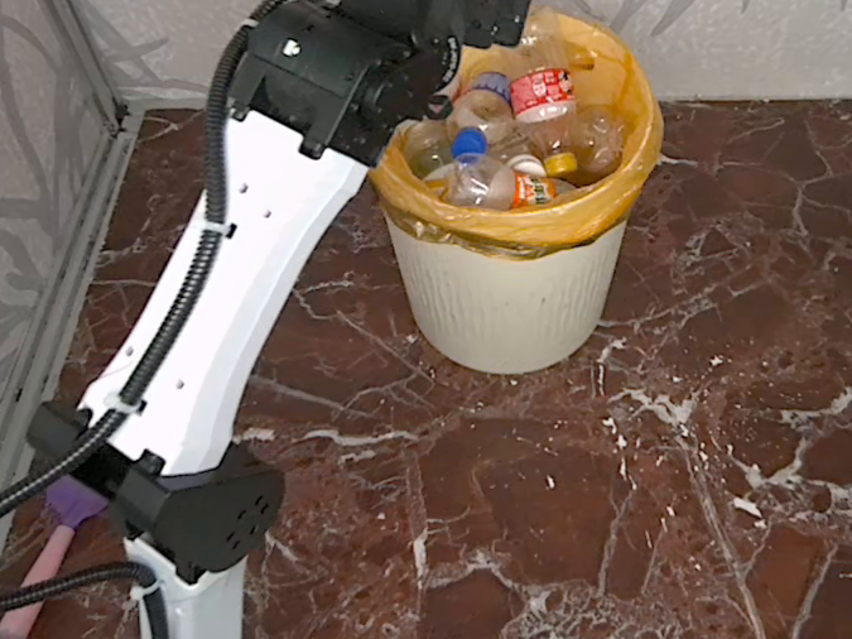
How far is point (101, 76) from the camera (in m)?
1.205
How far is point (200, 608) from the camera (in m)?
0.554
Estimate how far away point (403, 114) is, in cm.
48.9
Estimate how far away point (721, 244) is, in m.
1.090
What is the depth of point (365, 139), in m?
0.479
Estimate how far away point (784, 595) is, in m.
0.842
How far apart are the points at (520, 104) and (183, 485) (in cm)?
48.8
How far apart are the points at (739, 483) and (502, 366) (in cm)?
26.1
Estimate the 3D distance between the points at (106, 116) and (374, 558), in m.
0.712
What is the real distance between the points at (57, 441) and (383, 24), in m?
0.268
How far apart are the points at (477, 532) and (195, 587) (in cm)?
40.3
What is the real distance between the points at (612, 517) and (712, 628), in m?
0.129
